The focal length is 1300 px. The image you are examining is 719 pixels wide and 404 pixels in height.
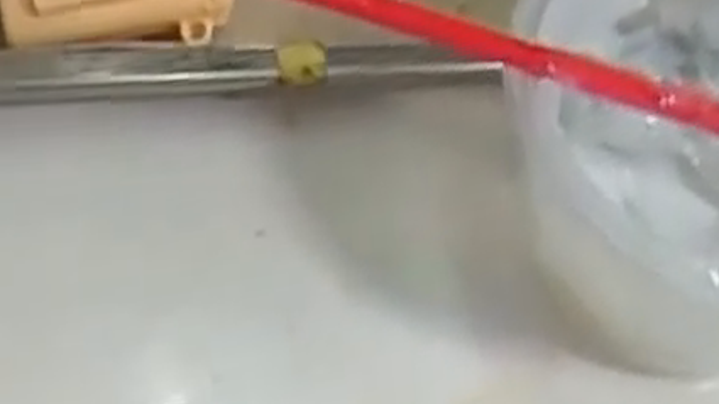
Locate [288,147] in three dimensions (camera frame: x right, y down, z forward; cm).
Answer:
(-1.9, -1.4, 33.8)

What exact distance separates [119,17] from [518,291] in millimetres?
122

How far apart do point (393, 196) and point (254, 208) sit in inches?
1.39

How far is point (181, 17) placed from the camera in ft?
1.09

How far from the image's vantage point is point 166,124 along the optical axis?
339 mm

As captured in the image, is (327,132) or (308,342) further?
(327,132)

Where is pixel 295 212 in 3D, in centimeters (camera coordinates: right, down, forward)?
(-1.6, 0.3, 32.7)

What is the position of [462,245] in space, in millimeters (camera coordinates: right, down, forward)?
(25, 11, 326)

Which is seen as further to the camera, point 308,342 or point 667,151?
point 667,151

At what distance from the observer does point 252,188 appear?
32.9cm

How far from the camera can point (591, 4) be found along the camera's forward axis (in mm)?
319

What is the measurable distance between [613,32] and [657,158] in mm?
39

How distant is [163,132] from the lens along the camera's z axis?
337 millimetres

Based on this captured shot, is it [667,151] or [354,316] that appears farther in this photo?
[667,151]

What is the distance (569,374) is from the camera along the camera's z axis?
315 mm

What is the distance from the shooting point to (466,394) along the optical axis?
0.31 meters

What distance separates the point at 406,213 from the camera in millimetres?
329

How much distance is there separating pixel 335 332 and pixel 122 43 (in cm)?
9.1

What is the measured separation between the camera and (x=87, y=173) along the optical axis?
32.4cm

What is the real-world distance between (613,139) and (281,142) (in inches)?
3.46

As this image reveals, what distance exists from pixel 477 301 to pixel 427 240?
0.02 meters
